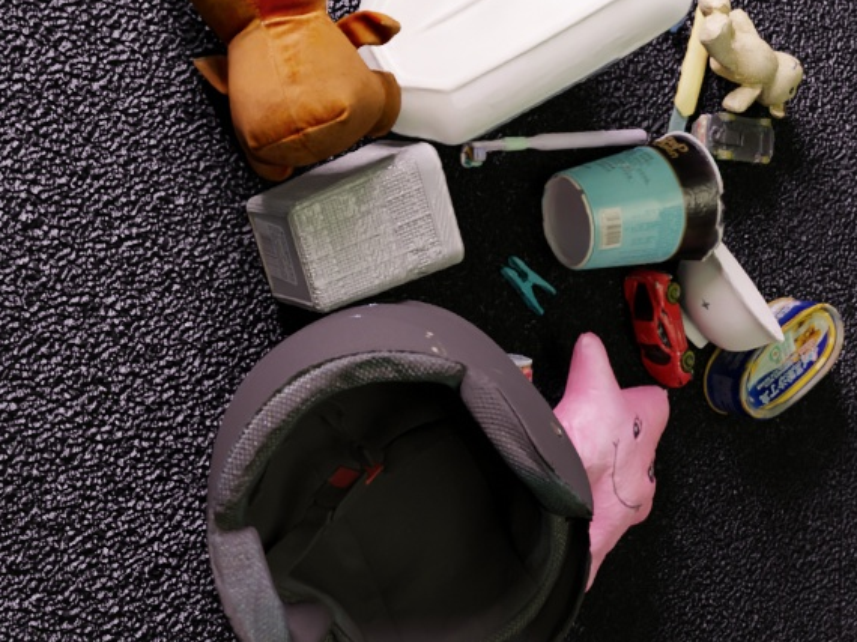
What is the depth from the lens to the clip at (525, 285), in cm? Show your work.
Edges: (500, 272), (545, 311)
Physical size parallel to the image plane ≈ 4.7 cm
Size in pixels = sqrt((545 - 500)^2 + (311 - 272)^2) = 60 px
Focal length ≈ 1380 px
Depth = focal length * physical size / size in pixels = 1380 * 4.7 / 60 = 108.1 cm
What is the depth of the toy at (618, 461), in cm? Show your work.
Edges: (589, 332), (586, 589)
Physical size parallel to the image plane ≈ 20.7 cm
Size in pixels = sqrt((589 - 586)^2 + (589 - 332)^2) = 257 px
Depth = focal length * physical size / size in pixels = 1380 * 20.7 / 257 = 111.2 cm
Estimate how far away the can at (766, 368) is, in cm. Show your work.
Edges: (716, 411), (835, 307)
Physical size parallel to the image plane ≈ 14.4 cm
Size in pixels = sqrt((835 - 716)^2 + (411 - 307)^2) = 158 px
Depth = focal length * physical size / size in pixels = 1380 * 14.4 / 158 = 125.8 cm
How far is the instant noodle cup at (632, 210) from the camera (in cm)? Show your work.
Edges: (540, 204), (723, 203)
Physical size parallel to the image plane ≈ 14.7 cm
Size in pixels = sqrt((723 - 540)^2 + (204 - 203)^2) = 183 px
Depth = focal length * physical size / size in pixels = 1380 * 14.7 / 183 = 110.9 cm
